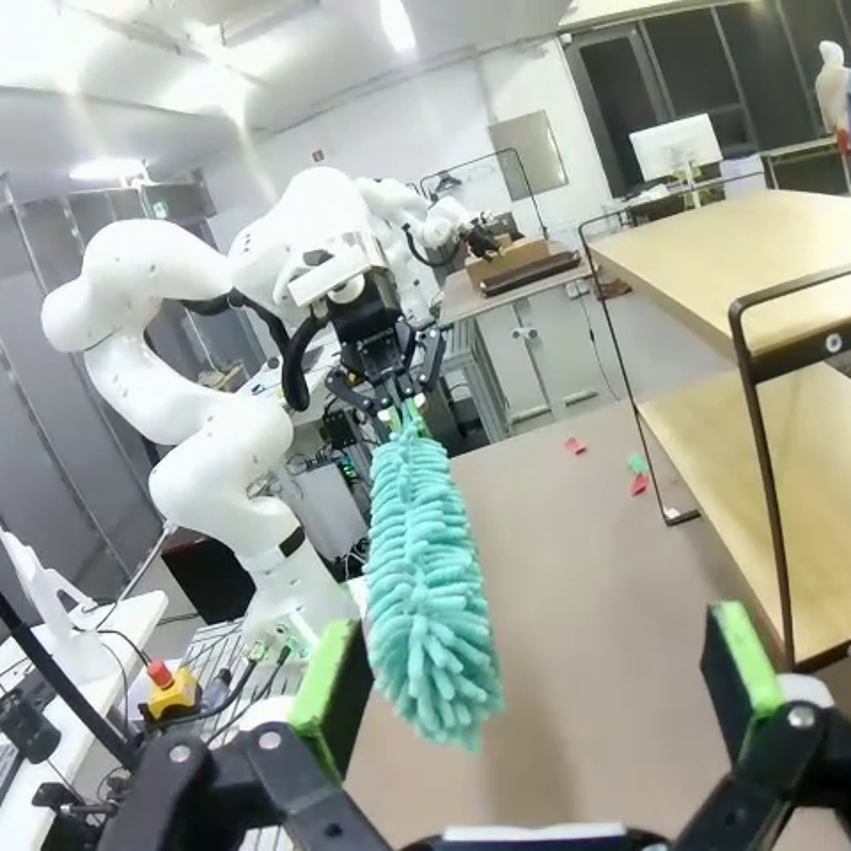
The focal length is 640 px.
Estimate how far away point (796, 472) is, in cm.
46.4
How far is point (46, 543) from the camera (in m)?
3.040
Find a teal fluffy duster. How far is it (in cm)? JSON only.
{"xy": [428, 610], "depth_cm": 31.9}
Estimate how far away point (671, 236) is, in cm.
50.5
